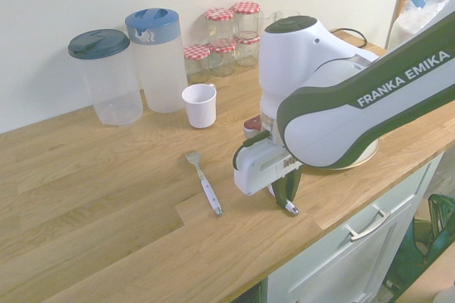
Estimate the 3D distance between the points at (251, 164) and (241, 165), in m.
0.017
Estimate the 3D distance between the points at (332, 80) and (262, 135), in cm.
16.8
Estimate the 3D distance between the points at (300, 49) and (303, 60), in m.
0.016
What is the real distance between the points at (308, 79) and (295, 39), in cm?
5.8
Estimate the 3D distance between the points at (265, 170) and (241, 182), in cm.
4.1
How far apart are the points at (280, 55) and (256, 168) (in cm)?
17.6
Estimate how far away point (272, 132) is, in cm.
48.0
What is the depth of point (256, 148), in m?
0.488
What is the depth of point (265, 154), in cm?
48.5
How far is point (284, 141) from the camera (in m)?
0.480
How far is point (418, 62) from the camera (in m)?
0.267
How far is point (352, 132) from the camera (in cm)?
31.6
